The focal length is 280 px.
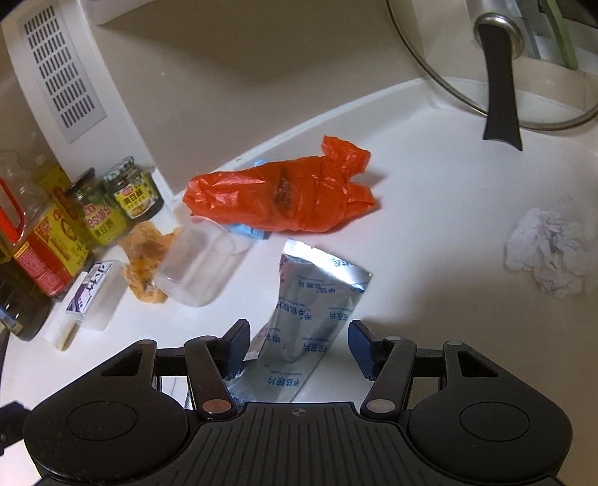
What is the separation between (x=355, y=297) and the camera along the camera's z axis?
186mm

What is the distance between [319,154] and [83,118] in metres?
0.39

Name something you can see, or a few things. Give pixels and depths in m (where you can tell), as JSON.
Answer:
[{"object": "orange plastic bag", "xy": [283, 194], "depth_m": 0.207}, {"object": "silver foil pouch", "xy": [318, 299]}, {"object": "crumpled tissue", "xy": [549, 254]}, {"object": "clear plastic cup", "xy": [194, 265]}]

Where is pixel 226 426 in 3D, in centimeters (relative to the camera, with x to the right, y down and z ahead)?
(-1.5, 3.5, 5.0)

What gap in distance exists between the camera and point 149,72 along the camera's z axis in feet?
0.63

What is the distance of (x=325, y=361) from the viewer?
161mm

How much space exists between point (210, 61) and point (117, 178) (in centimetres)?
24.1

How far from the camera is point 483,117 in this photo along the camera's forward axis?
0.33 metres

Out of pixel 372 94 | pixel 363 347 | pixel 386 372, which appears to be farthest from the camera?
pixel 372 94

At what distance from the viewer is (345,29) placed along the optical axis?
0.885 feet

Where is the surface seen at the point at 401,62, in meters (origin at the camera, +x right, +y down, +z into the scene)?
(0.165, -0.311, 0.341)

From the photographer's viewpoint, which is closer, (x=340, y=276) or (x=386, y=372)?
(x=386, y=372)

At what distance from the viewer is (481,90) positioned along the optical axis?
12.39 inches

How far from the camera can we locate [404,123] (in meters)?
0.37

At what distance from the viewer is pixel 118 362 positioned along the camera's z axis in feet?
0.22

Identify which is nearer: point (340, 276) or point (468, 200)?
point (340, 276)

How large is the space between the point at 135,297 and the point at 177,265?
94 mm

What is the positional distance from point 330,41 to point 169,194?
0.27m
